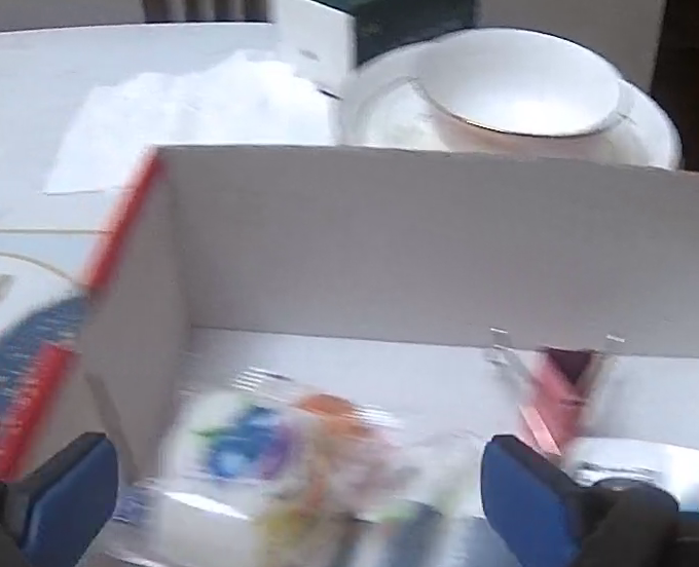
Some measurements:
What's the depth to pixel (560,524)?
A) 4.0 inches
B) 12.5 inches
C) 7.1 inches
A

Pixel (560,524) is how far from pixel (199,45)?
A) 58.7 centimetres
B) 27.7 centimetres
A

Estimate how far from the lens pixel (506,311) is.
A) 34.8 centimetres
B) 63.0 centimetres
A

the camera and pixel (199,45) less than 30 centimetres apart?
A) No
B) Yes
A

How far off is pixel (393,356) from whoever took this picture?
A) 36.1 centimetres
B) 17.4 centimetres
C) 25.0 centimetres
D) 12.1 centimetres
A

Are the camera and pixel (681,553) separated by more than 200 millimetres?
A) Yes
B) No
B

